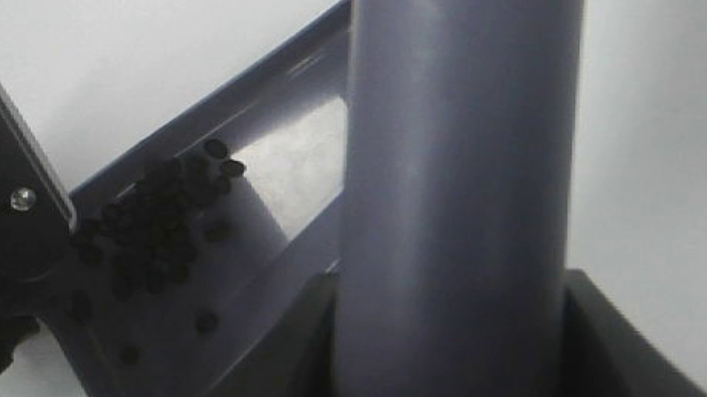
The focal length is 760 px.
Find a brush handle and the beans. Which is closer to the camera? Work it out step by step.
Brush handle: at (465, 95), depth ≈ 9.4 cm
Beans: at (158, 233), depth ≈ 36.4 cm
Compare the depths: 9.4 < 36.4
Closer: brush handle
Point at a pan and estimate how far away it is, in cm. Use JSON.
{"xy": [273, 95], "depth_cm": 37.1}
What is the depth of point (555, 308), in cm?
10.1
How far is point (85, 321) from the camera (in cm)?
36.1
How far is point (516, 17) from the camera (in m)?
0.095
